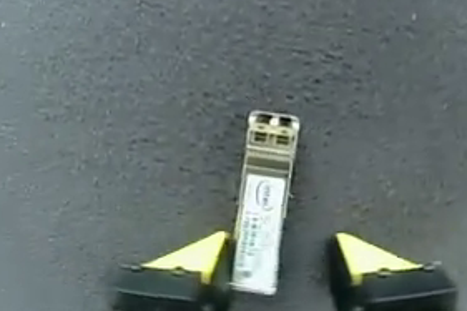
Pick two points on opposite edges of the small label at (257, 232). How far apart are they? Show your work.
Real size ~ 1.3 cm
Edge pixels: (236, 231), (279, 235)
Apparent size = sqrt((279 - 236)**2 + (235 - 231)**2) = 43 px
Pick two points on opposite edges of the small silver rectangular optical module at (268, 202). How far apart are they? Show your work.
Real size ~ 1.3 cm
Edge pixels: (240, 199), (286, 205)
Apparent size = sqrt((286 - 240)**2 + (205 - 199)**2) = 46 px
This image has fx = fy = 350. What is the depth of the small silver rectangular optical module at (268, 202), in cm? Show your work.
Depth = focal length * real size / apparent size = 350 * 1.3 / 46 = 9.9 cm
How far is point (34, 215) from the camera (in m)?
0.105
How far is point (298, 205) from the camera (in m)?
0.101
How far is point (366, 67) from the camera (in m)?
0.101
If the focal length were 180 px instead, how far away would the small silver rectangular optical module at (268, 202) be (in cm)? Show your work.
Depth = focal length * real size / apparent size = 180 * 1.3 / 46 = 5.1 cm
